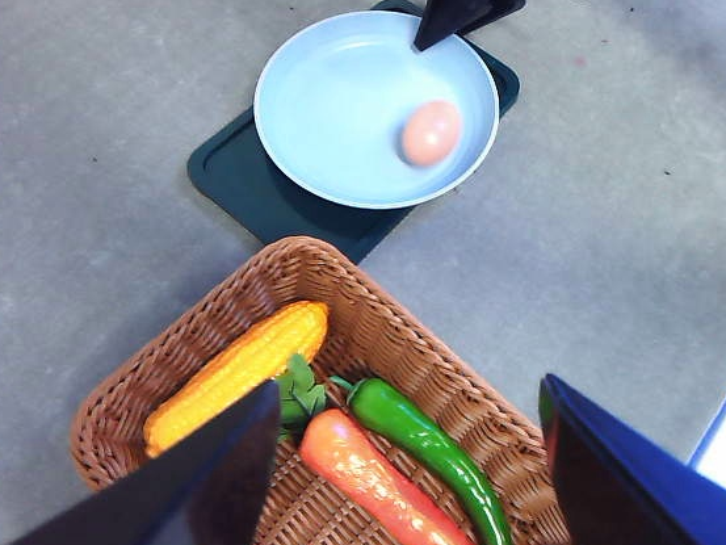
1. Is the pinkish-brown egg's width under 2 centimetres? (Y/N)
N
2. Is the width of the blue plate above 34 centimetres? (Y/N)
N
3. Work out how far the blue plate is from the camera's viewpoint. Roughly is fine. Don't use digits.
Fifty-three centimetres
